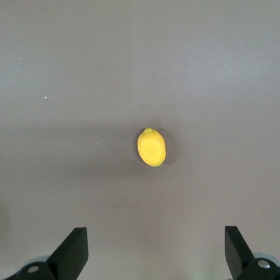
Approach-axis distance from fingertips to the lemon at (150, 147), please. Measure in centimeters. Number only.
35.5
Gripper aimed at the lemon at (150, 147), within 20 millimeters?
No.
